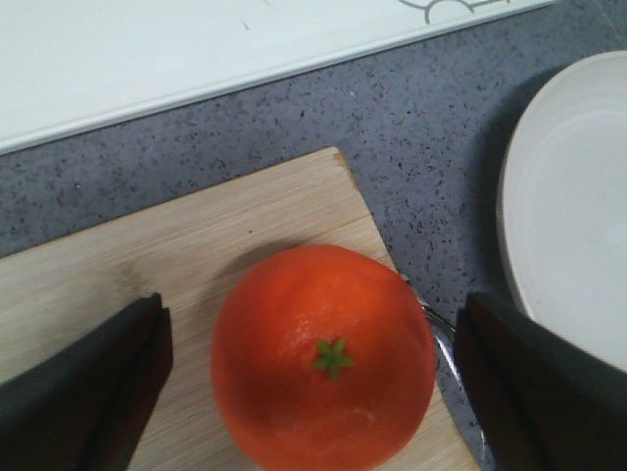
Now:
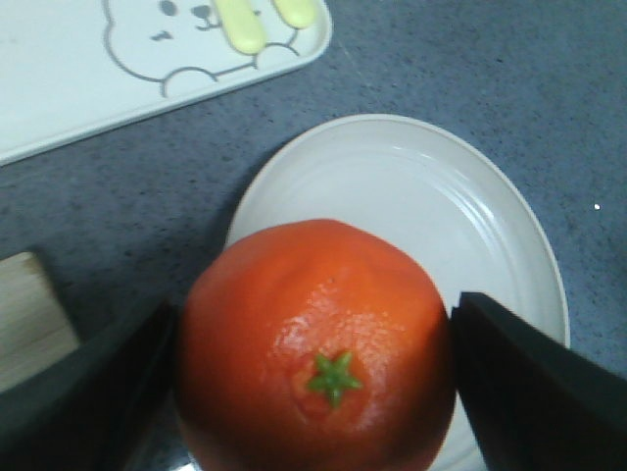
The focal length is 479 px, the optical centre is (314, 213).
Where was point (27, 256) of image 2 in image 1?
[335, 151]
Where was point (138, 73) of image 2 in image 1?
[406, 0]
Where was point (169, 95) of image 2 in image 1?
[431, 22]
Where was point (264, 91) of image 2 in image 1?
[514, 26]
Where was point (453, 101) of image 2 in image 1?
out of view
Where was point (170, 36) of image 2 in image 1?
out of view
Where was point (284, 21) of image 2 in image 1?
out of view
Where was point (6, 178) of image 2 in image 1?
[303, 86]
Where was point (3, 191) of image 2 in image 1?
[301, 98]
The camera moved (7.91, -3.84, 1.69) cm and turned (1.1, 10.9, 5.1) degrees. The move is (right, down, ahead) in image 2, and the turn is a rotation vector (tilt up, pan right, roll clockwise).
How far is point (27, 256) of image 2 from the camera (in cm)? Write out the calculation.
In image 1: (335, 151)
Lens distortion: small
Without the rotation = (335, 151) rotated by (-1.1, -10.9, -5.1) degrees = (238, 162)
Shift in x = 238 - 27 = 211 px
Pixels from centre = 238 - 314 = -76 px
Depth = (focal length × move right - pixels from centre × move ahead) / shift = (479 × 7.91 - (-76) × 1.69) / 211 = (3788.89 - (-128.44)) / 211 = 3917.33 / 211 = 18.6 cm
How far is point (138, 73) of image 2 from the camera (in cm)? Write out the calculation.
In image 1: (406, 0)
Lens distortion: small
Without the rotation = (406, 0) rotated by (-1.1, -10.9, -5.1) degrees = (295, 11)
Shift in x = 295 - 138 = 157 px
Pixels from centre = 295 - 314 = -19 px
Depth = (focal length × move right - pixels from centre × move ahead) / shift = (479 × 7.91 - (-19) × 1.69) / 157 = (3788.89 - (-32.11)) / 157 = 3821 / 157 = 24.3 cm
